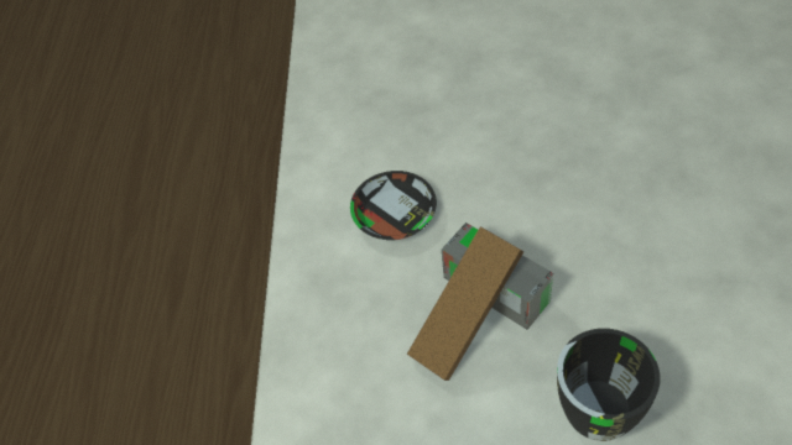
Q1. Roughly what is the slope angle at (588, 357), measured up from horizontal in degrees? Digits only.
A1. 81

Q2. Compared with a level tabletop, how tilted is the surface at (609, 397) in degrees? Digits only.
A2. 0

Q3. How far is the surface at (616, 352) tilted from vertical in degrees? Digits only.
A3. 7

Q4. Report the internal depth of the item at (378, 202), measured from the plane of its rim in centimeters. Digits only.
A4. 1.1

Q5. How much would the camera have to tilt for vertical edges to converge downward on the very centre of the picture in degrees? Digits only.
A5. 37

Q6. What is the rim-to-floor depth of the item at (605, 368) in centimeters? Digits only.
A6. 6.5

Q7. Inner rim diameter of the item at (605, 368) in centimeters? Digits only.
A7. 6.7

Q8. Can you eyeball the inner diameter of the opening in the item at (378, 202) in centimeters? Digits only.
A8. 7.7

